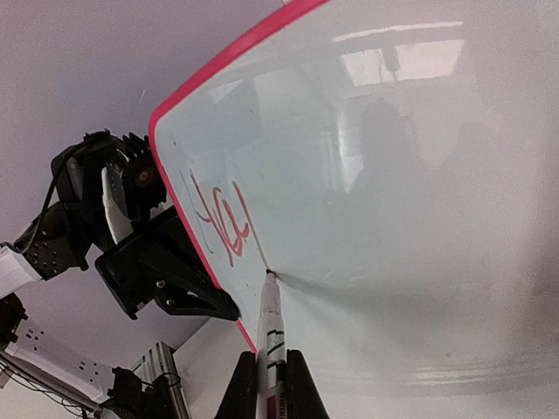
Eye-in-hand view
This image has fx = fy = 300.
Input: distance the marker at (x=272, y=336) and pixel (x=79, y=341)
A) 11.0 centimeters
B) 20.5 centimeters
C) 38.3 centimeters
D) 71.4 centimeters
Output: D
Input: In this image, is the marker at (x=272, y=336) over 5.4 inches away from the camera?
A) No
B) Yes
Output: A
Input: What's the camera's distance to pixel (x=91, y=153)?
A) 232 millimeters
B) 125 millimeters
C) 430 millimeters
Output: A
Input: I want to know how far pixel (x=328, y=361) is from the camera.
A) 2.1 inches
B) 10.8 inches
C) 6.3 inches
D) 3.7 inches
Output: C
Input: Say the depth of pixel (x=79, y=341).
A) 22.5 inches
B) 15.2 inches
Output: A
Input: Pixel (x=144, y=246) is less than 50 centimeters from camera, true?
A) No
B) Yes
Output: B
